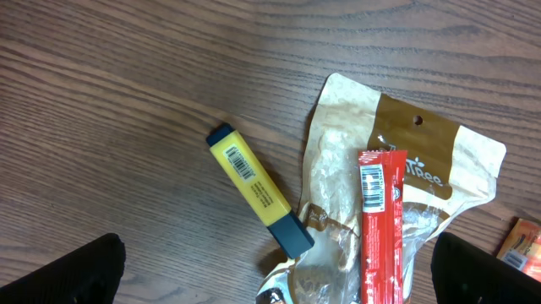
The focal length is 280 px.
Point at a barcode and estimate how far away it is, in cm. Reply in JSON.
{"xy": [373, 181], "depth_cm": 18.7}
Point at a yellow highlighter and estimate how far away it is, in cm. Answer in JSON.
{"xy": [230, 149], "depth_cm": 20.6}
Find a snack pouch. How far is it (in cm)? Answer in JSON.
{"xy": [363, 121], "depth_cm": 20.4}
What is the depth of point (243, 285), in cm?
24.6
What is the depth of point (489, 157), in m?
0.219
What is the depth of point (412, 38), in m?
0.208
